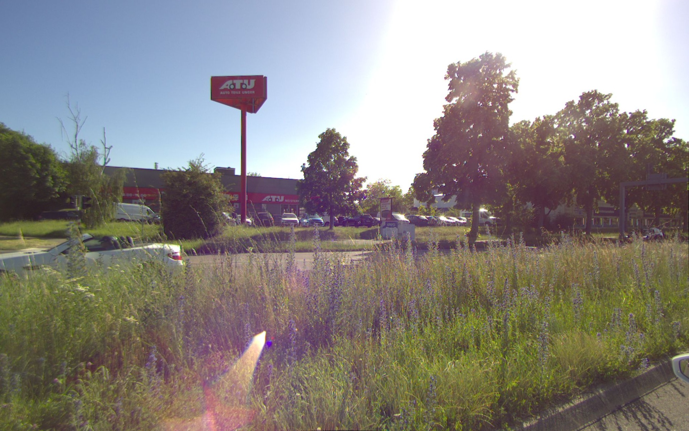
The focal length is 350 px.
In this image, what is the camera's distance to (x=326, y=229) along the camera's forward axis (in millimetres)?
31311

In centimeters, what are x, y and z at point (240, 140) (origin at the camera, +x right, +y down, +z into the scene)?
(-1036, -728, 3447)

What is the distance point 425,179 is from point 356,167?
6.61 meters

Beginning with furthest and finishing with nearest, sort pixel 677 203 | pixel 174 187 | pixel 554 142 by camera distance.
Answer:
pixel 677 203 → pixel 554 142 → pixel 174 187

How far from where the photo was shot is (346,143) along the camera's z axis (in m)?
32.5

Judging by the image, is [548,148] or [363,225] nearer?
[363,225]

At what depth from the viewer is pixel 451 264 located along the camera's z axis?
5.62m

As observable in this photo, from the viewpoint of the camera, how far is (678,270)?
7.41 m

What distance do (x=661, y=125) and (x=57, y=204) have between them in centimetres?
8099

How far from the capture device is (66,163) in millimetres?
29645

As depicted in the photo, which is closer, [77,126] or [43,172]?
[77,126]

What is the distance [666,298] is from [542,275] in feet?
5.51

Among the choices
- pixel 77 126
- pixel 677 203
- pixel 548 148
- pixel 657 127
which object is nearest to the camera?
pixel 77 126

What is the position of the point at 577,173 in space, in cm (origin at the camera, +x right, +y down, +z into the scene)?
(2359, -438, 3616)

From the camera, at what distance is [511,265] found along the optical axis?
550 cm

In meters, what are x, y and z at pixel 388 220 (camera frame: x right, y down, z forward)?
(3.70, 0.20, 31.73)

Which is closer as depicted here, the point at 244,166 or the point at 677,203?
the point at 244,166

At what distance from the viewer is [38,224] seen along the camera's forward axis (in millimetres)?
31656

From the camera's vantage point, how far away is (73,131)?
94.7 feet

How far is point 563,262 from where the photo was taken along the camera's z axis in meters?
7.15

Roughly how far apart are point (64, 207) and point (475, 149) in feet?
144

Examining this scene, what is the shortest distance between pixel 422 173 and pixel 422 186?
164cm

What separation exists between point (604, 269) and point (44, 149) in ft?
175
